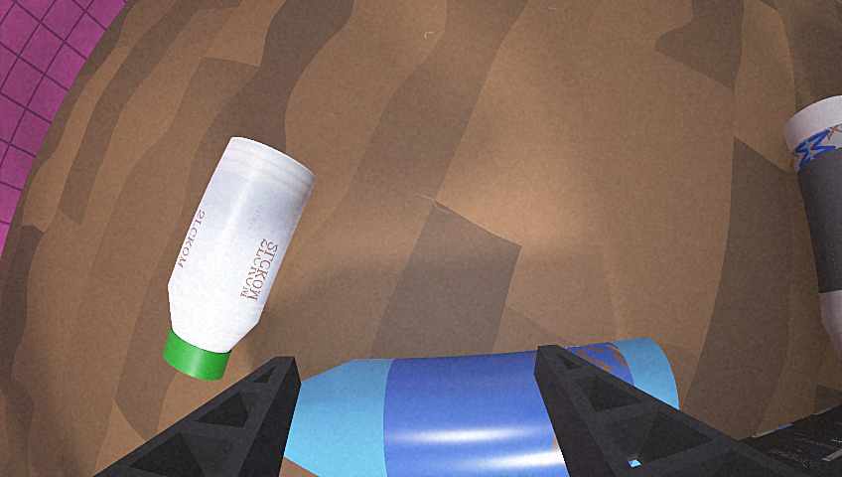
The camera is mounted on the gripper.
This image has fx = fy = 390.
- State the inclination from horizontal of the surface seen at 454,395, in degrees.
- about 37°
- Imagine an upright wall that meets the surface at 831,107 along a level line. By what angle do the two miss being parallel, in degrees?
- about 49°
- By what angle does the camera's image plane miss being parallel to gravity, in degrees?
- about 76°
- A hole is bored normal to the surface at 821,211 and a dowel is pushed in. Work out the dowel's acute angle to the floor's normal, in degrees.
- about 86°
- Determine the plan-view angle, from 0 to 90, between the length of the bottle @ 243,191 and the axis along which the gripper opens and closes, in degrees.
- about 66°
